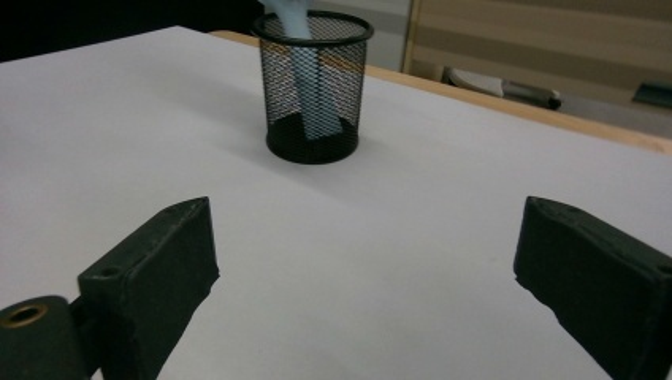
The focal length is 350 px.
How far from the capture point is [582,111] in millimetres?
1844

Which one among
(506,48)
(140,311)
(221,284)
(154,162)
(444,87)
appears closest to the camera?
(140,311)

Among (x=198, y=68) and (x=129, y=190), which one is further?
(x=198, y=68)

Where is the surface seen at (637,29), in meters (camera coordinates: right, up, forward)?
(0.914, 0.485, 1.036)

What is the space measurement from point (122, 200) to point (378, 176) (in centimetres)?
18.6

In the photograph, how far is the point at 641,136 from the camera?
387 millimetres

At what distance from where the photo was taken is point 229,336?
0.166 m

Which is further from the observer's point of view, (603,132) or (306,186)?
(603,132)

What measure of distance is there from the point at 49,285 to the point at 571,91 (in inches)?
59.03

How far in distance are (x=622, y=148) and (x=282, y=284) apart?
342 millimetres

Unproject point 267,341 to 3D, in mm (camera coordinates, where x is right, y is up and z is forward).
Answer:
(-33, -73, 165)

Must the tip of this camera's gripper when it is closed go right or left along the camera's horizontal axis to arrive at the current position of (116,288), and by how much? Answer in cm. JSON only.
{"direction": "left", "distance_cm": 4.6}

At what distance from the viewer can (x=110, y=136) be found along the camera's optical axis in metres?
0.303

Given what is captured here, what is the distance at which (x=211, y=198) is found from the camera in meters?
0.245

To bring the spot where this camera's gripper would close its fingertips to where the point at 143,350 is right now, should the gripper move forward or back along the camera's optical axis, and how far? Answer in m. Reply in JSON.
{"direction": "back", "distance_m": 0.050}

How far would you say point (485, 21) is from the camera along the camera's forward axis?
1250 millimetres

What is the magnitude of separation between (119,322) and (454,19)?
149.6 centimetres

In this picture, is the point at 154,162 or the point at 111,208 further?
the point at 154,162

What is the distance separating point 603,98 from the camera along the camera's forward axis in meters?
1.187

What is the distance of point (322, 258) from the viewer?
206 mm

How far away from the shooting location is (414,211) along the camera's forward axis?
0.243 m

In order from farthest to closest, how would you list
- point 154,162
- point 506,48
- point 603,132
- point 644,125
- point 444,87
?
point 644,125 → point 506,48 → point 444,87 → point 603,132 → point 154,162

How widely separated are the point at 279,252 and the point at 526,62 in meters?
1.371

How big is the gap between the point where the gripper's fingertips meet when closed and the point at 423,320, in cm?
9.6

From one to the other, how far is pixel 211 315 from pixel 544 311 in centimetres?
17.5

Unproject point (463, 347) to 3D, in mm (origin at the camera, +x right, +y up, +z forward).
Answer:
(62, -77, 166)

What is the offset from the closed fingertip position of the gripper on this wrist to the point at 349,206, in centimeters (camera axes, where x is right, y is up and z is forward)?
(0.1, -0.6, 13.2)
